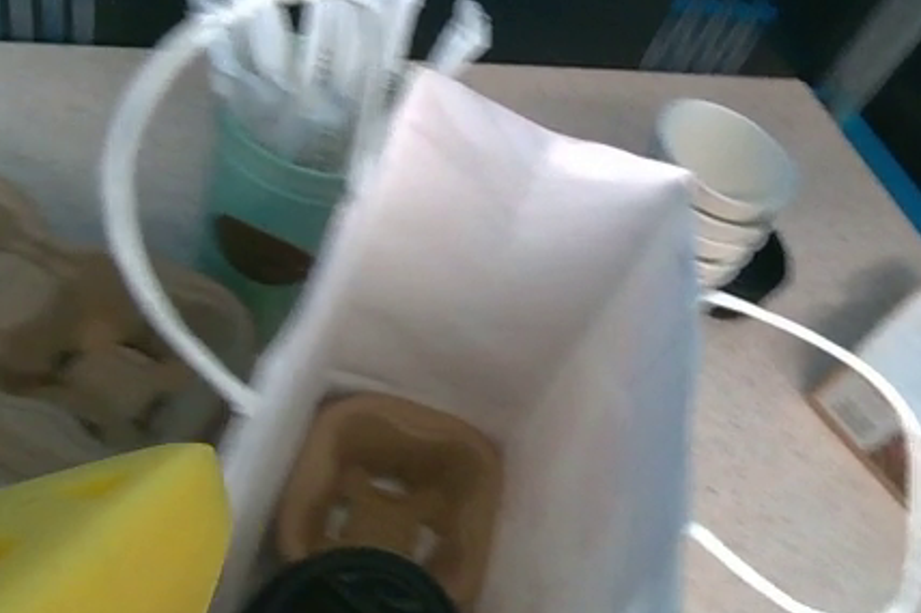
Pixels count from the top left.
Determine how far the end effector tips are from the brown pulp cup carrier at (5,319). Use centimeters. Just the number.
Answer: 35.4
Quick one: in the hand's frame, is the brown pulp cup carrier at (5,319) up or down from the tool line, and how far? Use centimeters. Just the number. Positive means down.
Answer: 13.9
